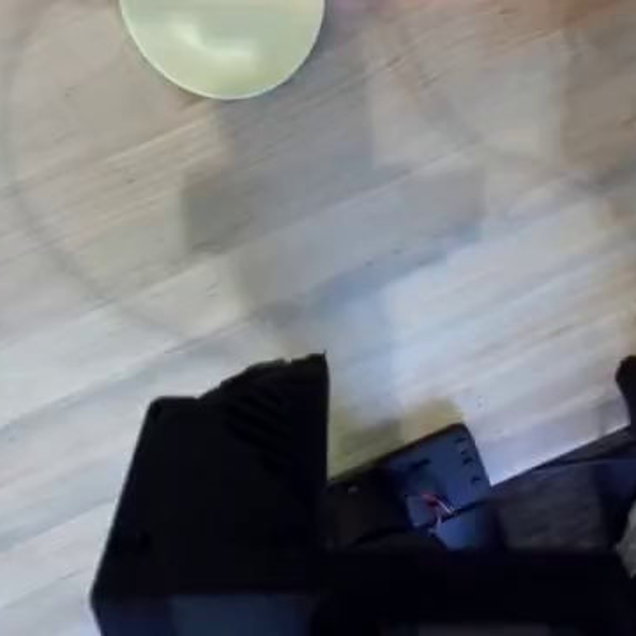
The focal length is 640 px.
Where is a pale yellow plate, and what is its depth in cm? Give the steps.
Position in the image: (225, 36)
Edges: (138, 50), (311, 50)
Span in pixels = 311 − 138 = 173 px
Physical span ≈ 10.0 cm
Depth = focal length × physical span / span in pixels = 640 × 10.0 / 173 = 37.0 cm
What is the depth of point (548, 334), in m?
0.48
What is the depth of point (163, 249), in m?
0.42
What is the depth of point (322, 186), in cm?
41.9
